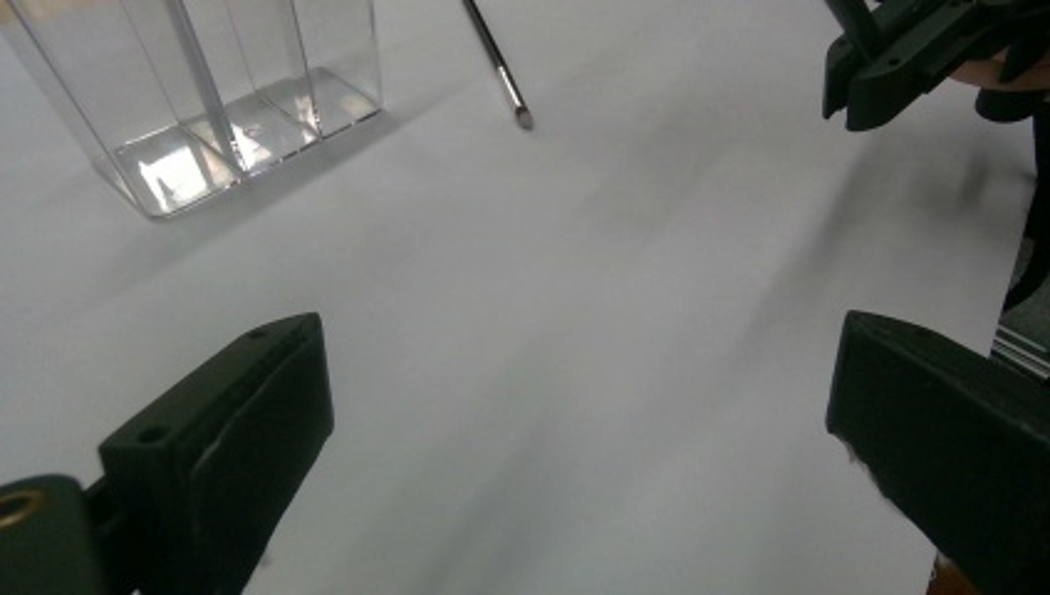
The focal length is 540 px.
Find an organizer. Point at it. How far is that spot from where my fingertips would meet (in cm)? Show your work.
Where the fingertips would meet: at (571, 333), depth: about 11.4 cm
Organizer: at (199, 88), depth: about 20.4 cm
Forward = object depth - fingertip depth = 20.4 - 11.4 = 9.0 cm
Right of the fingertips: about -13.5 cm
Down from the fingertips: about -8.8 cm
Distance = sqrt(forward^2 + right^2 + down^2) = sqrt(9.0^2 + (-13.5)^2 + (-8.8)^2) = 18.5 cm
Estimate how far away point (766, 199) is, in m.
0.280
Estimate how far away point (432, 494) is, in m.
0.172
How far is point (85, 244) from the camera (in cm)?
21.6
